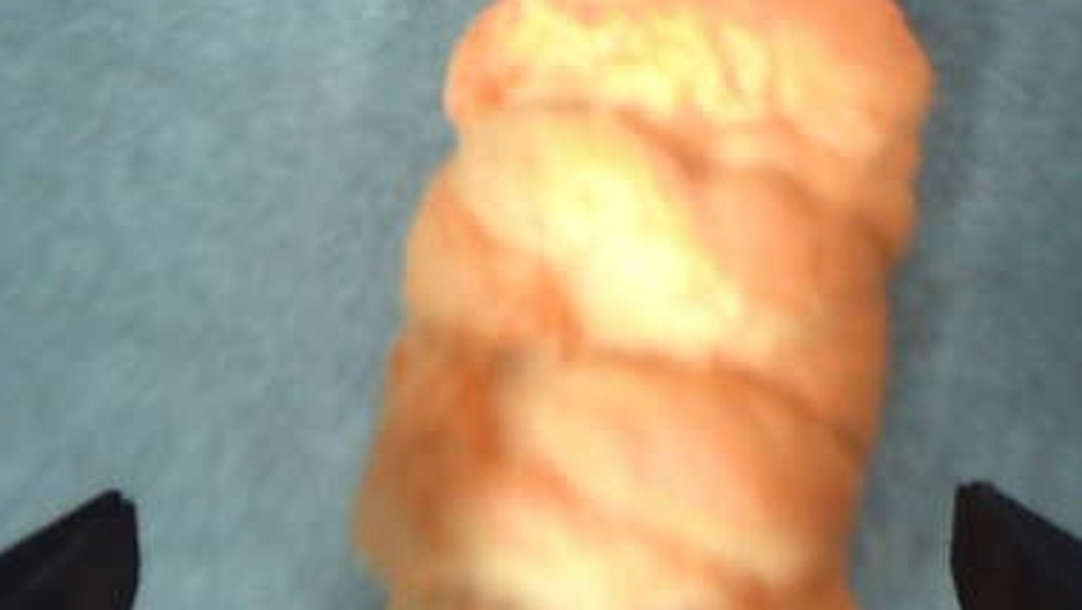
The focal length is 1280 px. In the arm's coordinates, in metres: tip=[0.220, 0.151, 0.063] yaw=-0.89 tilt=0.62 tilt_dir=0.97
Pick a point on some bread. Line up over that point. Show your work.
Bread: pixel (633, 423)
Spot straight below the gripper: (568, 529)
Offset right in the picture ≈ 0.007 m
Offset up in the picture ≈ 0.010 m
Picture right, in the arm's axes = (cos(yaw), sin(yaw)) = (cos(-0.89), sin(-0.89)) = (0.629, -0.777)
Picture up, in the arm's axes = (-sin(yaw), cos(yaw)) = (0.777, 0.629)
Move = offset right × picture right + offset up × picture up = 0.007 × (0.629, -0.777) + 0.010 × (0.777, 0.629) = (0.012, 0.001) m
Goal = tip + move = (0.220, 0.151) + (0.012, 0.001) = (0.232, 0.152) m
Distance to move = √(0.012² + 0.001²) = 0.012 m
Already lined up (within 0.02 m)? 0.012 < 0.02, so yes
